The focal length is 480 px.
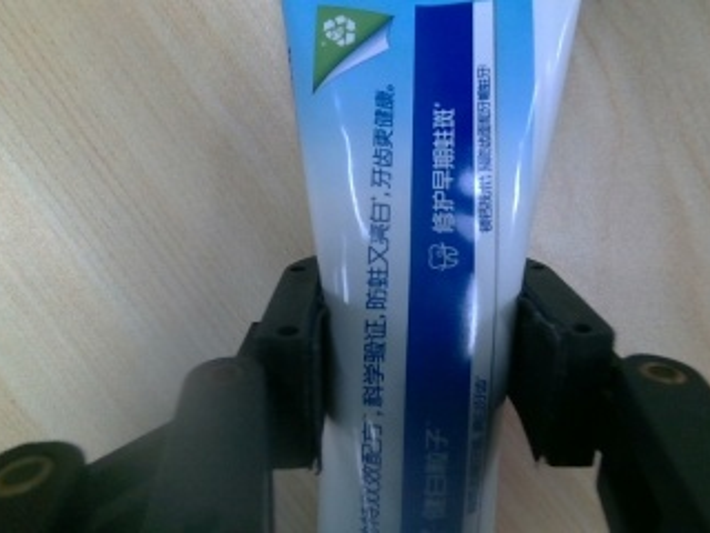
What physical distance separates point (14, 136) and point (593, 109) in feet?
0.418

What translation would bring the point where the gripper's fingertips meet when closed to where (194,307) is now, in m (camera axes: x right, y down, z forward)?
(-0.049, 0.003, 0.000)

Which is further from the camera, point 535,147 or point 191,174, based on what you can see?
point 191,174

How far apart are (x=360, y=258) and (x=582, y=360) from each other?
35 millimetres

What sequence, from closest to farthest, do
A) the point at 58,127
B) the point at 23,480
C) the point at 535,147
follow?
the point at 23,480, the point at 535,147, the point at 58,127

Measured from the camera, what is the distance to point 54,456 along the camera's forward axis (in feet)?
0.185

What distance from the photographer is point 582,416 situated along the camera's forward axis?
0.070 meters

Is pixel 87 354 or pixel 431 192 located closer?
pixel 431 192

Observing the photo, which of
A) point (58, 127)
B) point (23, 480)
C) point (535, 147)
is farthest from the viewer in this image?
point (58, 127)

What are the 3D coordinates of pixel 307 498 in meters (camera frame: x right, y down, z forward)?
(-0.011, 0.056, 0.117)

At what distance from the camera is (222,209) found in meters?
0.109

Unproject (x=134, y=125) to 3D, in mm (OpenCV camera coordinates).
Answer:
(-48, -31, 107)

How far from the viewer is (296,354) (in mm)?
69

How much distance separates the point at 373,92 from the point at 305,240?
0.037 metres

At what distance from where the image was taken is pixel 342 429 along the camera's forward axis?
0.250 ft

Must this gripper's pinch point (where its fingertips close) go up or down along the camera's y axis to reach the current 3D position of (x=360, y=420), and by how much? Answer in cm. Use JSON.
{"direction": "down", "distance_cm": 1.7}

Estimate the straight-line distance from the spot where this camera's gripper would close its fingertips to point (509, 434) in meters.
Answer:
0.042

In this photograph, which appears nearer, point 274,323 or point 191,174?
point 274,323

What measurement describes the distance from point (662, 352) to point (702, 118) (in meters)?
0.053

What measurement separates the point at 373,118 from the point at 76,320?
85mm

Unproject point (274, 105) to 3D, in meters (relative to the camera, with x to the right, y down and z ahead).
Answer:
(-0.017, -0.035, 0.105)

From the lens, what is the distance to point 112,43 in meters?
0.104

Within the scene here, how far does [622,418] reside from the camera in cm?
6.3

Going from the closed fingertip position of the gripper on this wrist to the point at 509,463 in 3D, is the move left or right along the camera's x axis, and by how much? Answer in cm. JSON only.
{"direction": "right", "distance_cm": 2.5}

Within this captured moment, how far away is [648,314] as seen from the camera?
0.356ft

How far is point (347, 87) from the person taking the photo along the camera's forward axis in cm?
8.6

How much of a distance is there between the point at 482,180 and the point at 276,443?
0.054 m
